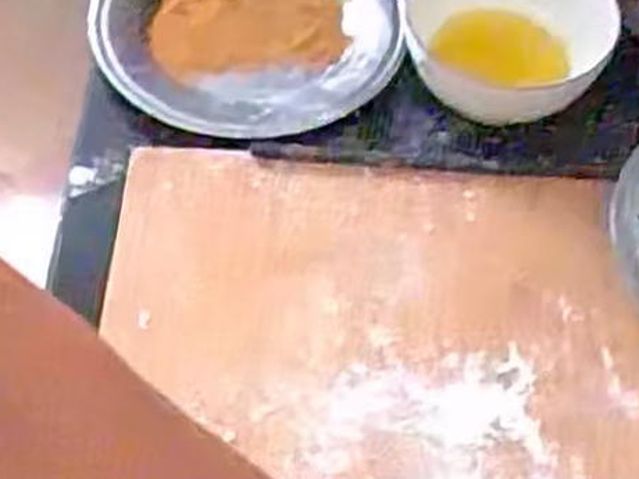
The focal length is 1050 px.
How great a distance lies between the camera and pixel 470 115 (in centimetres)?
66.2

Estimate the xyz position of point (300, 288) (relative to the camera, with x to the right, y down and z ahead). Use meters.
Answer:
(-0.010, 0.027, 0.582)

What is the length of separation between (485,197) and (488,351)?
105mm

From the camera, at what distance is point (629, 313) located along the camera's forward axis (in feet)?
1.88

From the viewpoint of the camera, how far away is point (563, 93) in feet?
2.09

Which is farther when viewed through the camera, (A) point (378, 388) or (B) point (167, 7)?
(B) point (167, 7)

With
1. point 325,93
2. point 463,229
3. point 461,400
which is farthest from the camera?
point 325,93

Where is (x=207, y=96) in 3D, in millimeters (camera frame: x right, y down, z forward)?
(-72, -93, 682)

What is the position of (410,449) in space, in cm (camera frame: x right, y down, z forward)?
(4.6, 10.6, 52.8)

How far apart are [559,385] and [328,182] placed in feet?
0.60

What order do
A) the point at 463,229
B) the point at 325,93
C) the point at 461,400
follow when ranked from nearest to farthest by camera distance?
the point at 461,400 → the point at 463,229 → the point at 325,93

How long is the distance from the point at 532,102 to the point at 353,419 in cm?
23.3

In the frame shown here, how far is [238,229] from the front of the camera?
60.1 centimetres

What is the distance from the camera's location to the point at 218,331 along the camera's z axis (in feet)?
1.85

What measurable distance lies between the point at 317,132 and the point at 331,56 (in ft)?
0.26

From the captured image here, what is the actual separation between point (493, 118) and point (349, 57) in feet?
0.38

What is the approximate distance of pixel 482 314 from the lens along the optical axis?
0.58 meters

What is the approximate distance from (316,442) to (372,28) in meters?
0.32

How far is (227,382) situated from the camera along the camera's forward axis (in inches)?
21.70

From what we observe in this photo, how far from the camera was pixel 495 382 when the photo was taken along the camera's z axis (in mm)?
557

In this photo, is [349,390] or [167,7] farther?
[167,7]

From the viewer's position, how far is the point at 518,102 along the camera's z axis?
0.65 meters

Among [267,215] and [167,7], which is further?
[167,7]
